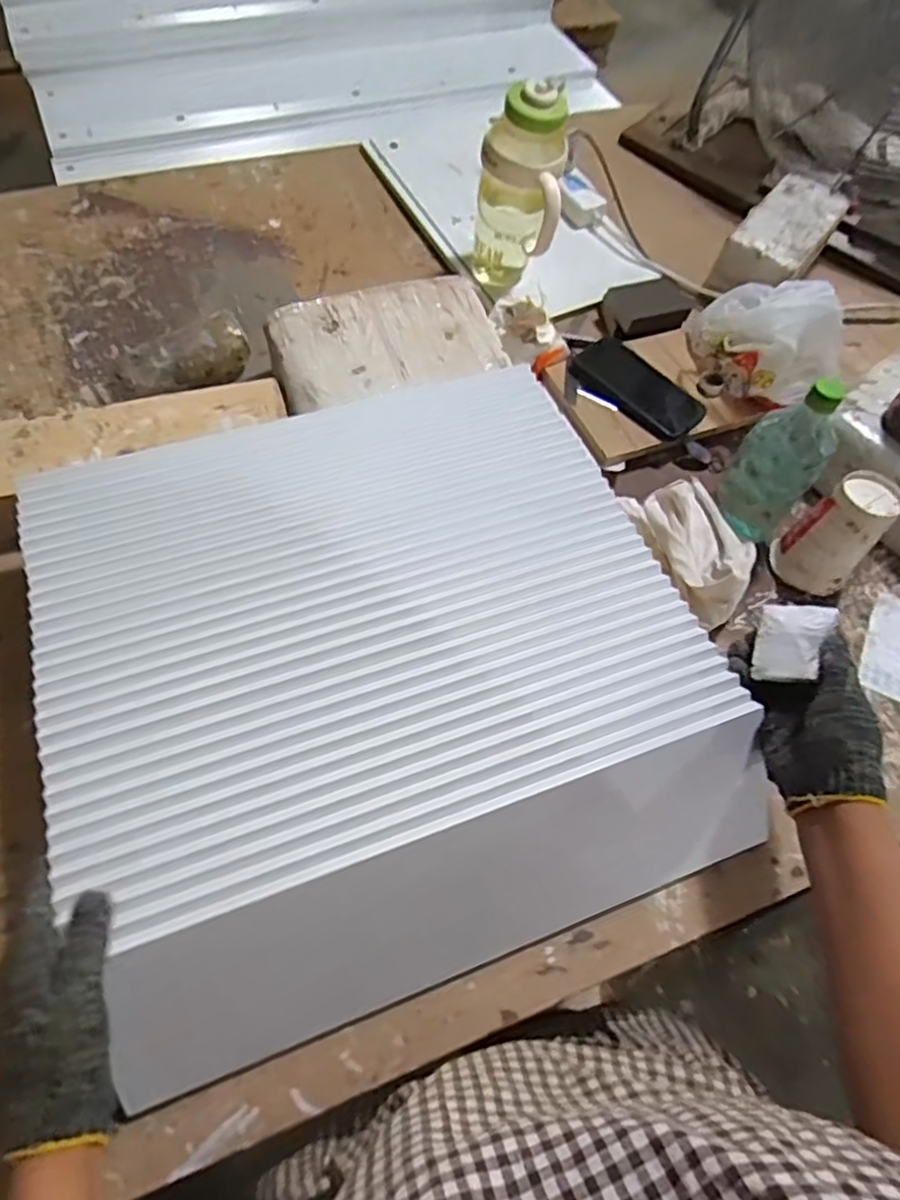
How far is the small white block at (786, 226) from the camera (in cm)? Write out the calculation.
Edge pixels: (800, 175), (723, 291)
Physical size ≈ 20.5 cm
Apparent size = √((800 − 723)² + (291 − 175)²) = 139 px
Focal length ≈ 690 px
Depth = focal length × physical size ÷ apparent size = 690 × 20.5 ÷ 139 = 101.8 cm
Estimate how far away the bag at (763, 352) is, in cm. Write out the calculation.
Edge pixels: (685, 344), (843, 344)
Physical size ≈ 20.2 cm
Apparent size = 843 − 685 = 158 px
Depth = focal length × physical size ÷ apparent size = 690 × 20.2 ÷ 158 = 88.2 cm
